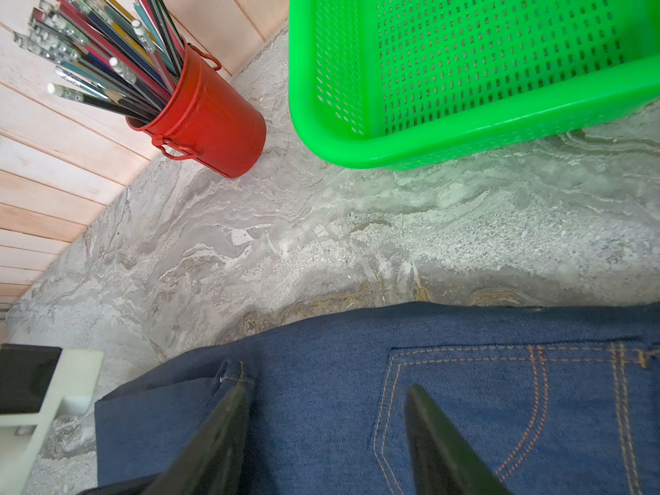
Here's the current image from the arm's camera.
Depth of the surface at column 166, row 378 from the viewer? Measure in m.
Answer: 0.292 m
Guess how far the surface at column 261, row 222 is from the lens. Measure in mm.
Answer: 328 mm
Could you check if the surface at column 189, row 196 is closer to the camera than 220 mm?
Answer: no
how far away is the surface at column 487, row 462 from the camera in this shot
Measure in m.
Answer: 0.176 m
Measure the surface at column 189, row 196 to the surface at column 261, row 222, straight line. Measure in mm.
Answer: 146 mm
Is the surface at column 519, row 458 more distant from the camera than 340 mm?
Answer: no
